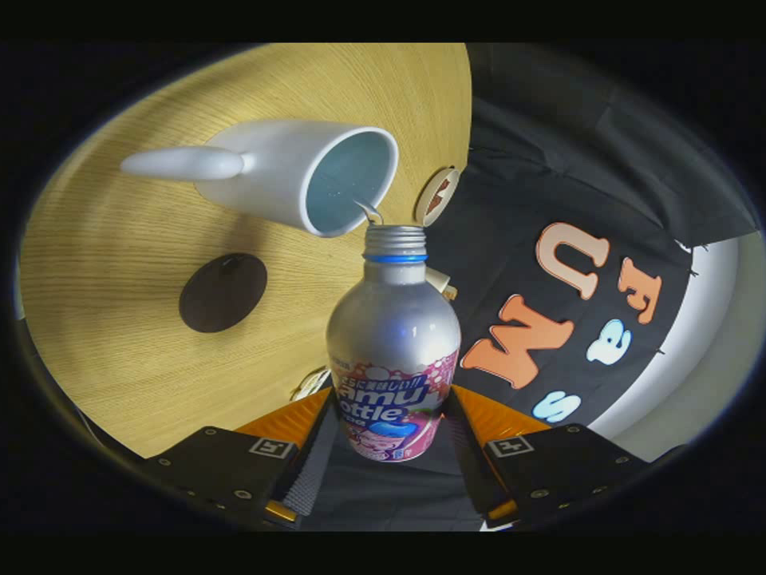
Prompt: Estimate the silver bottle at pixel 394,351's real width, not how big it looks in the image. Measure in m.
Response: 0.059 m.

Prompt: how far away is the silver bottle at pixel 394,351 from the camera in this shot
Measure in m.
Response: 0.099 m.

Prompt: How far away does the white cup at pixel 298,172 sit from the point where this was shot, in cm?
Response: 8.3 cm.

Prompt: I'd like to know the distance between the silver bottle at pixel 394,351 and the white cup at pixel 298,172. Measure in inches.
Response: 3.5 in.

